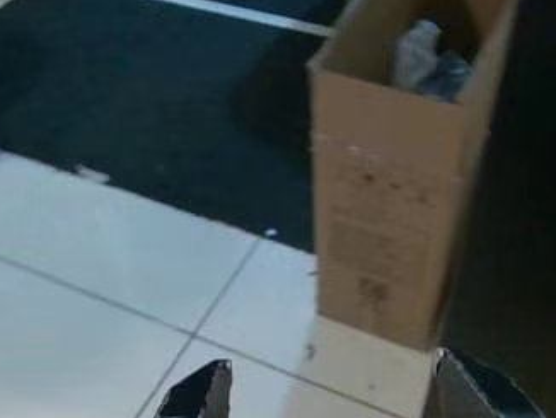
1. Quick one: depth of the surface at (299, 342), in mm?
Approx. 984 mm.
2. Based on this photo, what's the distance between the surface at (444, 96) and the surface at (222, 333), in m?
Approx. 0.446 m.
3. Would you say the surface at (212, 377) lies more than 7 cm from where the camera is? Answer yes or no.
Yes.
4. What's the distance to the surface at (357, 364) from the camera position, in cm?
Approx. 95.8 cm.
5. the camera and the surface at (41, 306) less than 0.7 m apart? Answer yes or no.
No.
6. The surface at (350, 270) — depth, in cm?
Approx. 93.6 cm.
